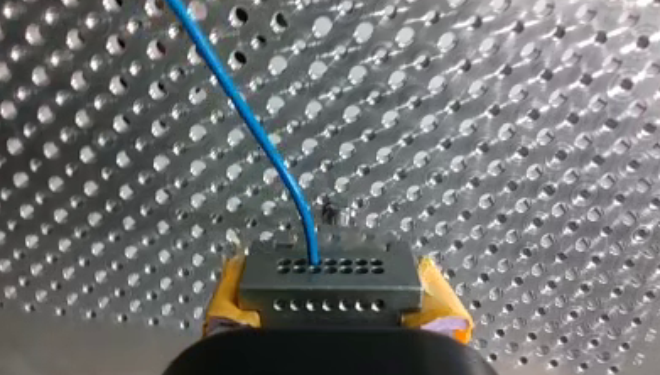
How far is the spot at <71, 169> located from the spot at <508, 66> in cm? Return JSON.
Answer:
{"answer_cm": 24.0}
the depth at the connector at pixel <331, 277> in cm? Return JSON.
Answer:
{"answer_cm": 11.7}
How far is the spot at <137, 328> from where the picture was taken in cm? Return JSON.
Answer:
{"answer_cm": 32.9}
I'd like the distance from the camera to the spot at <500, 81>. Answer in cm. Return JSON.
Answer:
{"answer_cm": 25.5}
